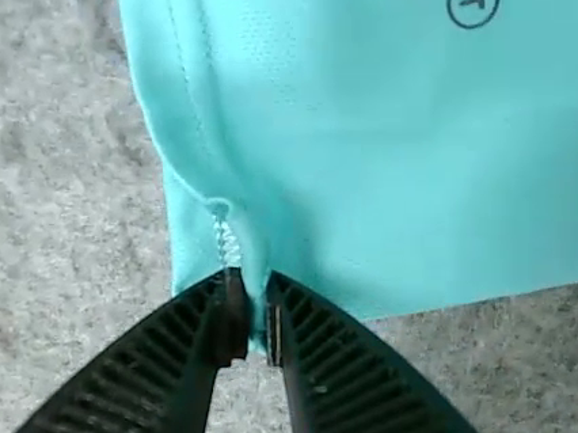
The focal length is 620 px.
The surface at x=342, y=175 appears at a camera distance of 15.8 cm.
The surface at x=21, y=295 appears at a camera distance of 18.2 cm.
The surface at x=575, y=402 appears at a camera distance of 20.2 cm.
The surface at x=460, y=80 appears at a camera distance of 14.8 cm.
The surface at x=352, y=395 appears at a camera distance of 9.5 cm.
